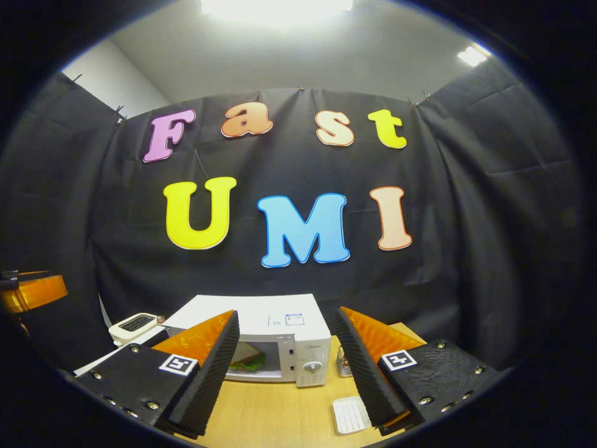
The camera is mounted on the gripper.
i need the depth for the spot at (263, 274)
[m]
0.724 m
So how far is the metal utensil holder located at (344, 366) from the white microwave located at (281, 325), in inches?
10.1 in
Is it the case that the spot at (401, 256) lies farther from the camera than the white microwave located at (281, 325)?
yes
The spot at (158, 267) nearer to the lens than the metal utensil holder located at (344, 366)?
no
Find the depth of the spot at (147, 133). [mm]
660 mm
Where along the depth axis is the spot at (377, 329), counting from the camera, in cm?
10.4 cm
